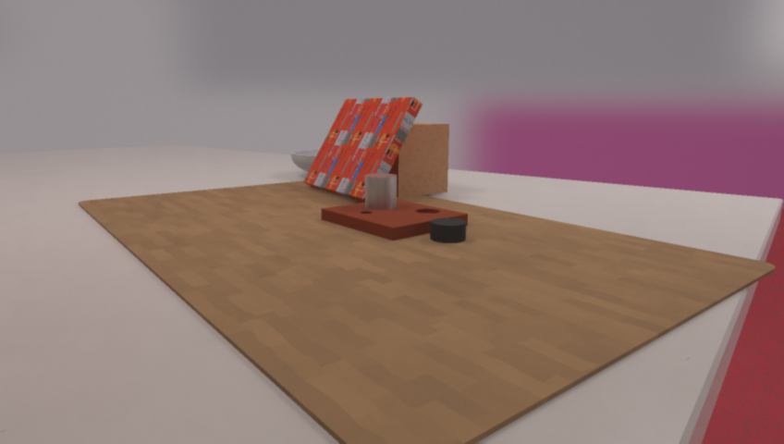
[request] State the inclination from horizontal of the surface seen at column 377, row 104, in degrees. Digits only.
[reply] 59
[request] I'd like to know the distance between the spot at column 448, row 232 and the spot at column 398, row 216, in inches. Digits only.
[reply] 2.4
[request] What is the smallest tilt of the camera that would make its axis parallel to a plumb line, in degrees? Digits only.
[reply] 78
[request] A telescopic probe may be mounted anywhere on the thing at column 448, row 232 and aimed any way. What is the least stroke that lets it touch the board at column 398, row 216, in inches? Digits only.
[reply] 0.3
